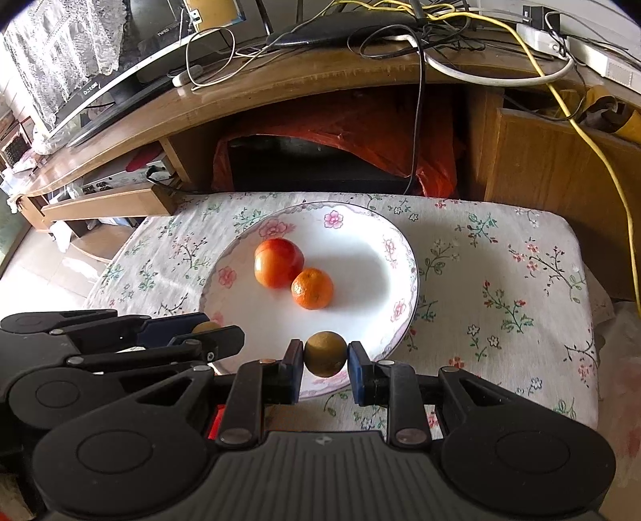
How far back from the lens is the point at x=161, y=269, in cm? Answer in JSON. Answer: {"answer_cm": 33.4}
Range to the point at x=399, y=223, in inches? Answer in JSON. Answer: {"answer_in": 11.2}
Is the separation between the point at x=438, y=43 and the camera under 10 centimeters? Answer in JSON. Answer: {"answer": false}
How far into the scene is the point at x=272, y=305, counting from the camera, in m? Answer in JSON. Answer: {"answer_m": 0.258}
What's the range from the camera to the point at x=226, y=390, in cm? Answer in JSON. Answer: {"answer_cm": 8.4}
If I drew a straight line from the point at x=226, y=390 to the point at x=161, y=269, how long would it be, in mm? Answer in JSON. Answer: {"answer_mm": 306}
